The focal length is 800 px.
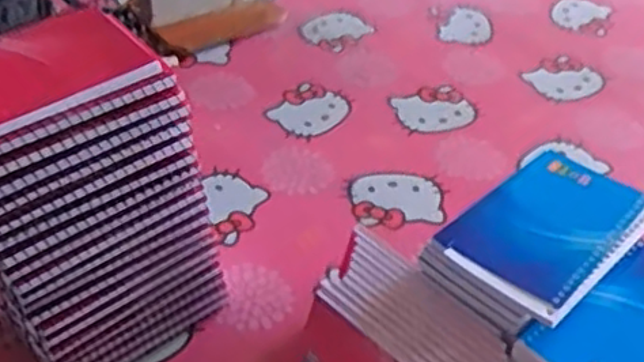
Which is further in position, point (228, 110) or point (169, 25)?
point (169, 25)

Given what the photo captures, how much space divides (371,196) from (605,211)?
0.747 ft

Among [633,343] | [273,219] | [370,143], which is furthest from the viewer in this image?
[370,143]

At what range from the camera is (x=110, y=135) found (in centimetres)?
45.3

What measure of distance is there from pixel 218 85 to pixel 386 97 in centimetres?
17.2

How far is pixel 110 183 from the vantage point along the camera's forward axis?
0.47m

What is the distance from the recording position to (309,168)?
726mm

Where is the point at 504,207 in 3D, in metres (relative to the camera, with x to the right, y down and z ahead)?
(0.121, 0.018, 0.525)

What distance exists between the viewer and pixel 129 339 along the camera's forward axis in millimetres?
553

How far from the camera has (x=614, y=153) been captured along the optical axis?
753 millimetres

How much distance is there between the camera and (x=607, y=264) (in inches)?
19.57

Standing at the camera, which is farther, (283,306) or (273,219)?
(273,219)

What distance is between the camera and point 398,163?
730mm

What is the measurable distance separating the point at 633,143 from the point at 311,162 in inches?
12.16

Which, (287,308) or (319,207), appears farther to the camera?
(319,207)

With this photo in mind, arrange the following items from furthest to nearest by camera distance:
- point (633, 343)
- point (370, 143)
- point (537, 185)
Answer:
point (370, 143) → point (537, 185) → point (633, 343)

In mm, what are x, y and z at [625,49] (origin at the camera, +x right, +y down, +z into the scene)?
(337, -145, 883)

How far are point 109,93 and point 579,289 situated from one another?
11.70 inches

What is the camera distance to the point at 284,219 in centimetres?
67.7

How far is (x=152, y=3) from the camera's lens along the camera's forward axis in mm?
872

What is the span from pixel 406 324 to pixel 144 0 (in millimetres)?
533

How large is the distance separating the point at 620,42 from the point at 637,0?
0.372ft

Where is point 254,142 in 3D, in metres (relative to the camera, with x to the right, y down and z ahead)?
(-0.064, -0.037, 0.759)
